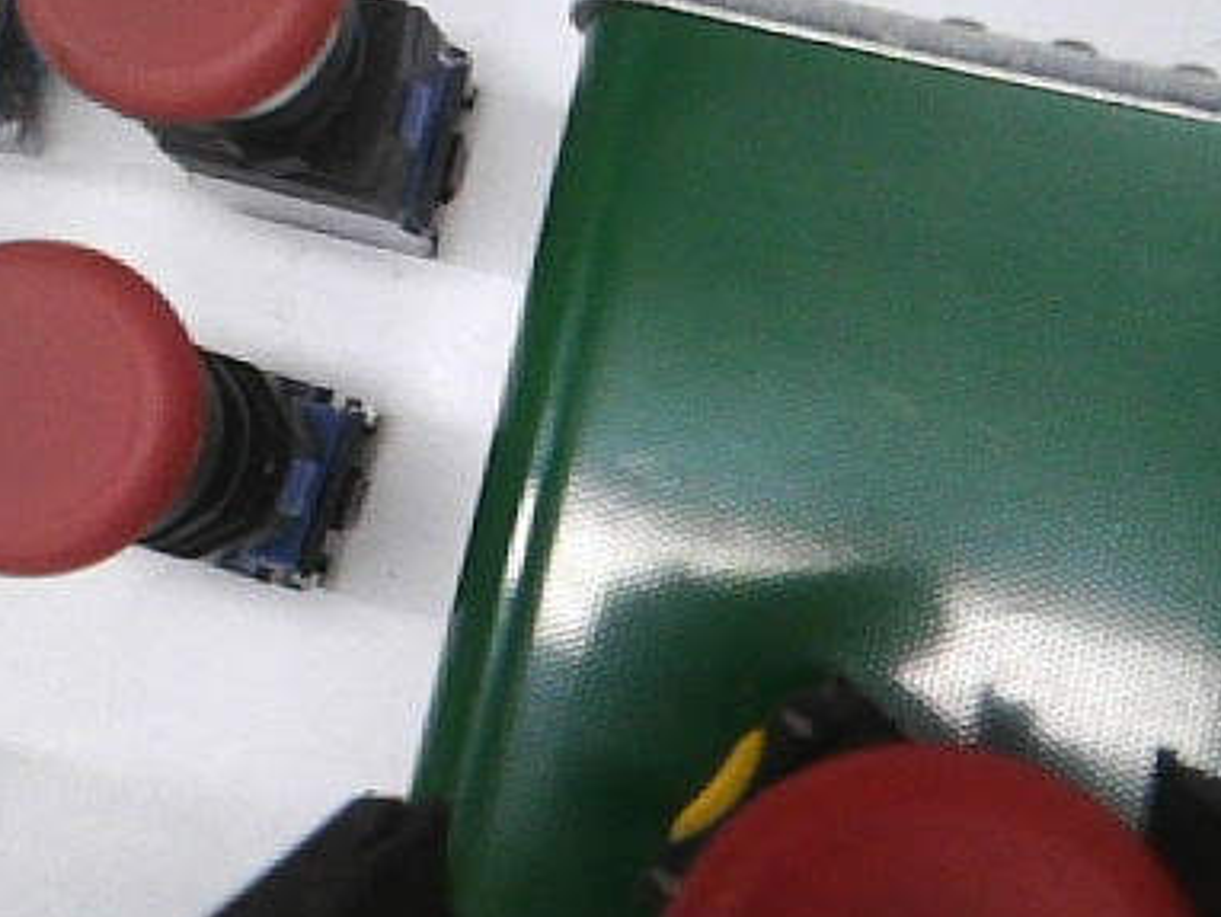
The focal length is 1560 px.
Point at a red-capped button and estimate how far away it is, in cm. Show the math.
Location: (30, 394)
Edges: (30, 244), (30, 573)
Span in pixels = 573 − 244 = 329 px
Physical span ≈ 3.6 cm
Depth = focal length × physical span ÷ span in pixels = 1560 × 3.6 ÷ 329 = 17.1 cm
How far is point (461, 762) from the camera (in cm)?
17.8
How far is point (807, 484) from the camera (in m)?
0.179
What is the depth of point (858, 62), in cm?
18.0
